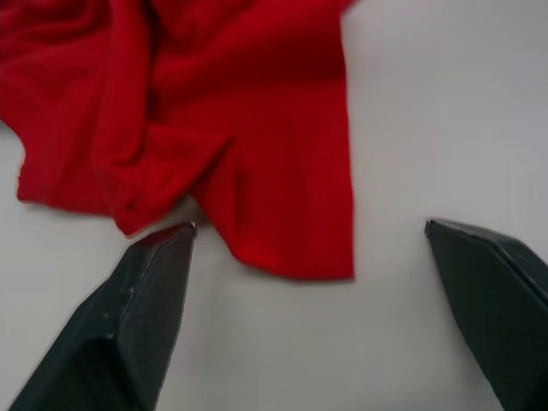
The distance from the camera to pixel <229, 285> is 12 cm.
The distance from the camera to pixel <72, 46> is 15 cm.
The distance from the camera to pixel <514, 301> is 6 cm.
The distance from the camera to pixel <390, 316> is 10 cm.
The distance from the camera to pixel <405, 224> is 11 cm.
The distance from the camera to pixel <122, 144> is 11 cm.
